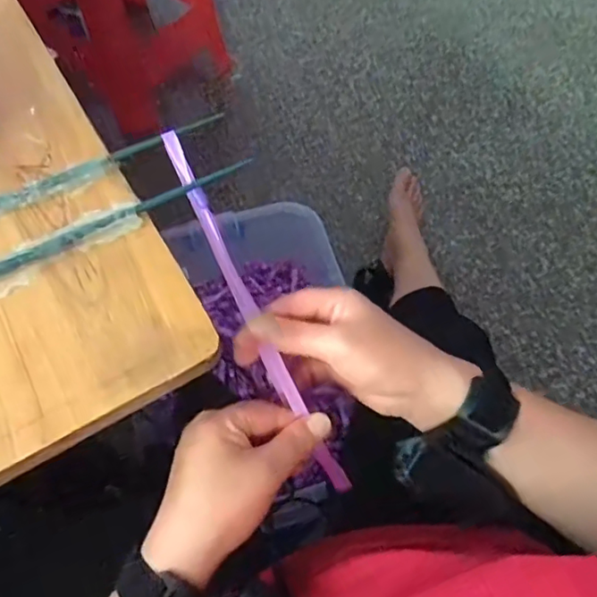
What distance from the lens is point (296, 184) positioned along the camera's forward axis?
129.3 cm

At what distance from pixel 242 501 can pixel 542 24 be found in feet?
5.59

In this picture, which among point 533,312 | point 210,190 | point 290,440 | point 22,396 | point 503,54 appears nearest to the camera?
point 22,396

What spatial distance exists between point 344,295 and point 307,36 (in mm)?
1376

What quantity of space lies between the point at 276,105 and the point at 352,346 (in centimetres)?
118.8

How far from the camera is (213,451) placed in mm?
330

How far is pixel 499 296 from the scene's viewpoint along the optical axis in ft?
3.76

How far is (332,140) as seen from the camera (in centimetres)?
136.5

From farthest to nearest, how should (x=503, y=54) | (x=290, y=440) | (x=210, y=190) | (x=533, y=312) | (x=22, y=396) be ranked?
(x=503, y=54) → (x=210, y=190) → (x=533, y=312) → (x=290, y=440) → (x=22, y=396)

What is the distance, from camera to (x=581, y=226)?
4.060ft

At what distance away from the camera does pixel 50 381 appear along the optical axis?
31.2cm

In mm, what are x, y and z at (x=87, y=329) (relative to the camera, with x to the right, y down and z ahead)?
(-124, 18, 327)

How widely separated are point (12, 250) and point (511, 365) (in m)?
0.97

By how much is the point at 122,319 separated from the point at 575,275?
109.9 cm

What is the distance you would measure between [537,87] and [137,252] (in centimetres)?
140.9

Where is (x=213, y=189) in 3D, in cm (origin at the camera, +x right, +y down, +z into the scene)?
(-19.0, -24.2, 124.3)

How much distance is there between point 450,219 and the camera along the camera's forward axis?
4.068 ft

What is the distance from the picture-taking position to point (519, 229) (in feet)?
4.02

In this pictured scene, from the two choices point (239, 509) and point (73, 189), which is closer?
point (239, 509)

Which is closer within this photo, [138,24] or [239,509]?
[239,509]

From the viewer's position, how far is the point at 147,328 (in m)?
0.33

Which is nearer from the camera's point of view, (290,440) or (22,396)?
(22,396)

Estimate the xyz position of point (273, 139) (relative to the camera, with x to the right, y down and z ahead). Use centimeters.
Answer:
(-6.2, -38.6, 135.6)
